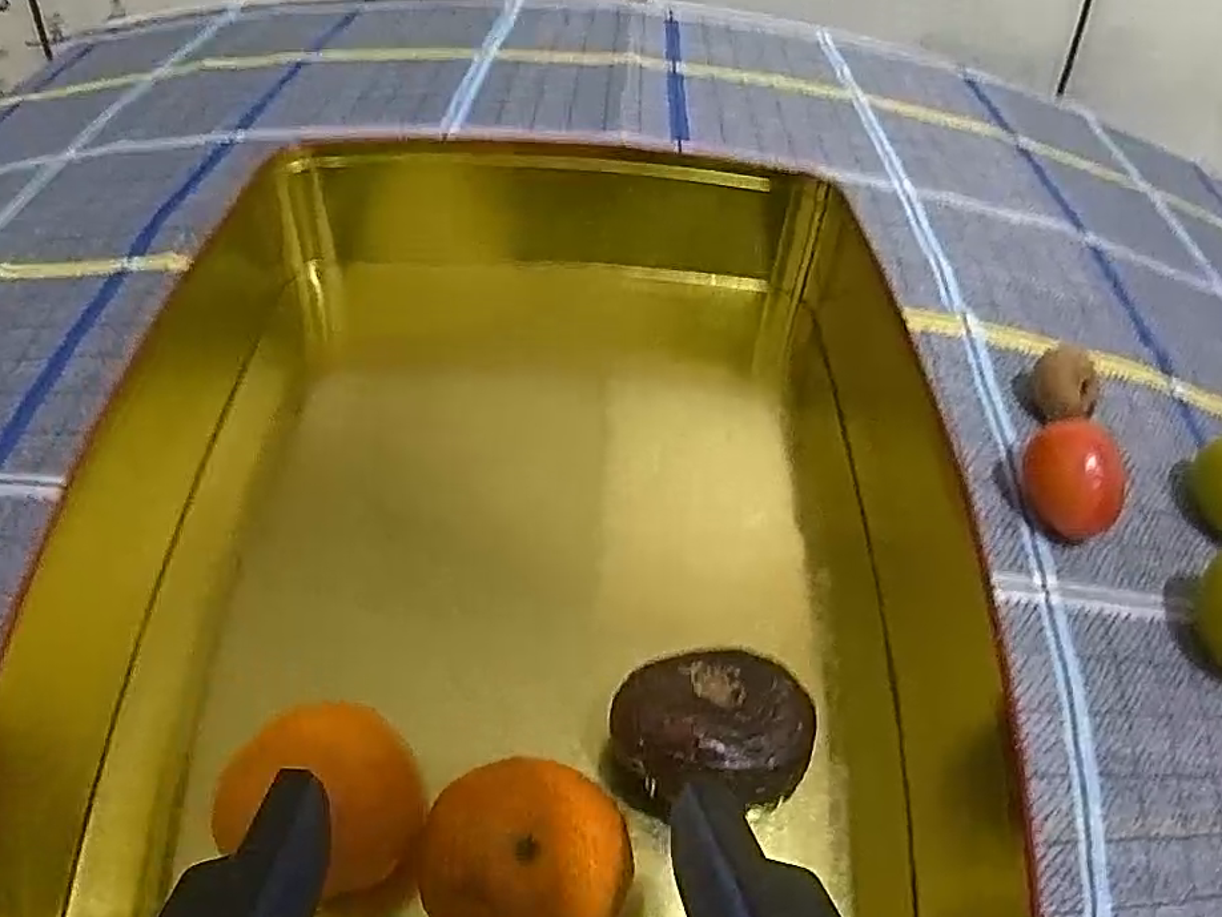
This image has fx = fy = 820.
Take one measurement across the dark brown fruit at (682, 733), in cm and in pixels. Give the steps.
True span ≈ 3.9 cm
Endpoints: (608, 741), (816, 721)
Span in pixels = √((816 - 608)² + (741 - 721)²) = 209 px
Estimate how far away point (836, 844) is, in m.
0.153
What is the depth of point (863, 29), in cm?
66.7
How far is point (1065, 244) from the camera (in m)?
0.288
